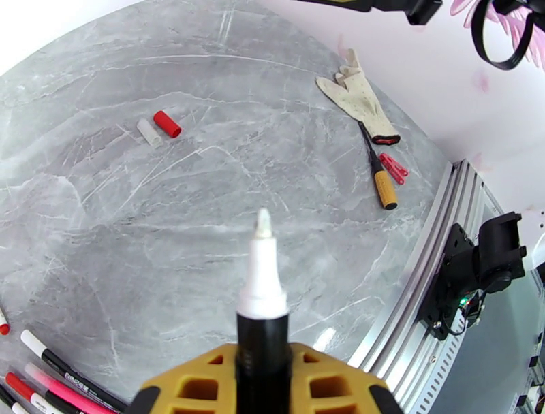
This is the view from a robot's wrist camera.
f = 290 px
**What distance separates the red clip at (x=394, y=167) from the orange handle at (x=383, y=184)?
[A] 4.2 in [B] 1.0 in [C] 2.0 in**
C

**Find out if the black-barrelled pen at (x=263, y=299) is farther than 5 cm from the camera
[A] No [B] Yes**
B

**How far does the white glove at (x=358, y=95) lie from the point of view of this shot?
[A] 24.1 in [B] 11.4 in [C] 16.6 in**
C

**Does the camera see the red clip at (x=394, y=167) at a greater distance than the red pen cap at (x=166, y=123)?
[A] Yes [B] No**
A

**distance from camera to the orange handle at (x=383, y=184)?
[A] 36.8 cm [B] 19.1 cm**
A

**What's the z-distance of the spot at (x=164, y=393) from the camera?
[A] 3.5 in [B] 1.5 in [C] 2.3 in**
C

